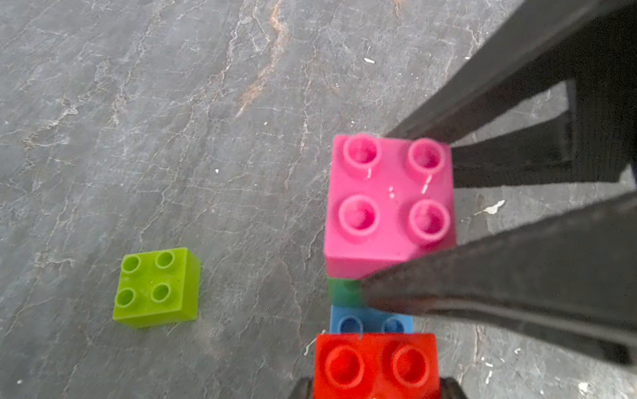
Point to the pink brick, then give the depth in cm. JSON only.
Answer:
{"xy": [389, 198], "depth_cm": 8.3}

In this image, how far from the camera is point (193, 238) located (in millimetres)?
219

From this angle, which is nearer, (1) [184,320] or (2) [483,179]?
(2) [483,179]

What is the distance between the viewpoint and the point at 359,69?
277mm

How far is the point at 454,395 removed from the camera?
0.078m

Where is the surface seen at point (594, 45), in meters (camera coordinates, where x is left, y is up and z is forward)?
(-0.054, 0.029, 0.060)

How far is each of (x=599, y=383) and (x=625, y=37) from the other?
174 millimetres

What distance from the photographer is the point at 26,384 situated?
190 mm

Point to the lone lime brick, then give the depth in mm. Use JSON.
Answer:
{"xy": [155, 288], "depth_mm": 182}

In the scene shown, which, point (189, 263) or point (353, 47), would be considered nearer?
point (189, 263)

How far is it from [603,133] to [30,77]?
36.5 cm

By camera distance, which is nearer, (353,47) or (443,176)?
(443,176)

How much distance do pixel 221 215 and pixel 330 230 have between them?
156mm

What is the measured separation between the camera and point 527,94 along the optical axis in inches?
2.84

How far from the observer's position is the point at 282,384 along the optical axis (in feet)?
0.570

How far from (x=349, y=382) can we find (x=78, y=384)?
6.64 inches

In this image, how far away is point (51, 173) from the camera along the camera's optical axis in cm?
25.3

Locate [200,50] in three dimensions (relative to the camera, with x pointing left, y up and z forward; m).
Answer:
(0.091, 0.111, 0.302)

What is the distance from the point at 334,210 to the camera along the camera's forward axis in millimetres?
83
